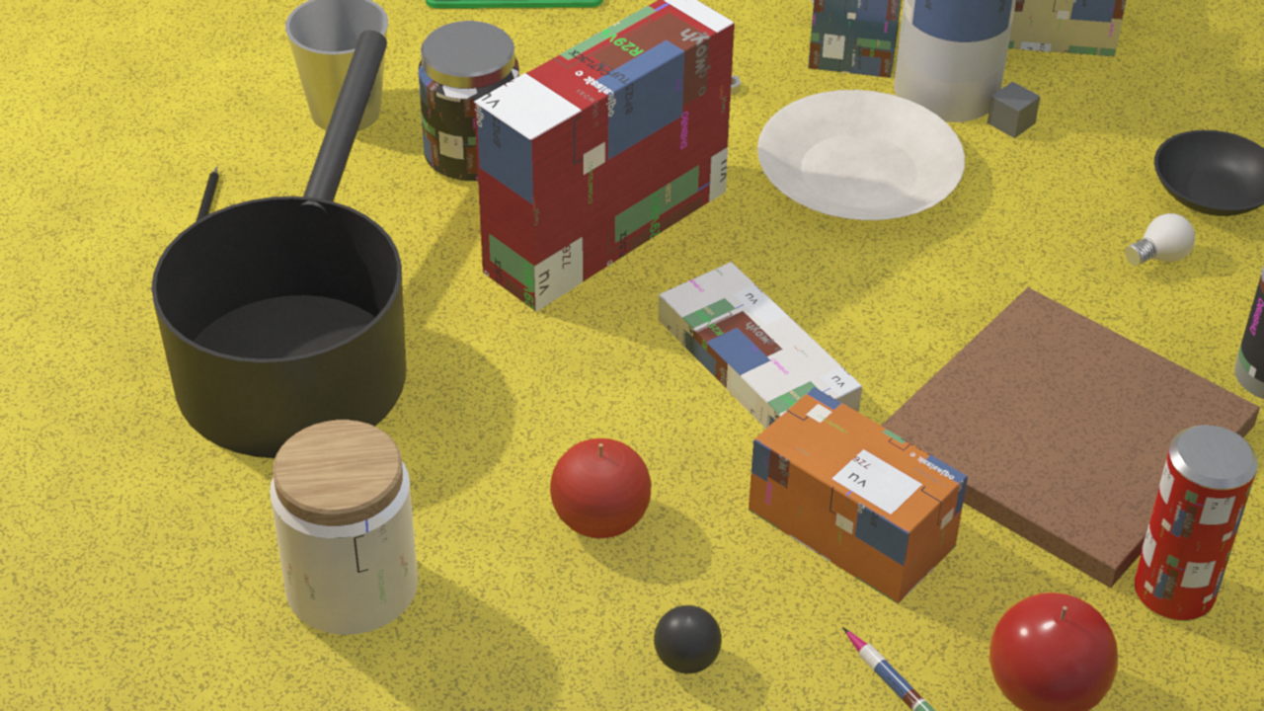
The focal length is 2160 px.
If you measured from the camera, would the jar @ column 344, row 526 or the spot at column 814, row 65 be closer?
jar @ column 344, row 526
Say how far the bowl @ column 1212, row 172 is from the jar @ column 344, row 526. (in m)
0.80
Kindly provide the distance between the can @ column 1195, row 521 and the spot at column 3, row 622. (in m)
0.75
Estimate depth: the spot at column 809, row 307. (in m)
1.60
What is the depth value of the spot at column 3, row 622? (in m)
1.38
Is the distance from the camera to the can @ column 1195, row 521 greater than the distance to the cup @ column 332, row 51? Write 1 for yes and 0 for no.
0
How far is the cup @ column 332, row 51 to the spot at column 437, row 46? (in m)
0.14
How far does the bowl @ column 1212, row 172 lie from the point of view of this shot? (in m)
1.71
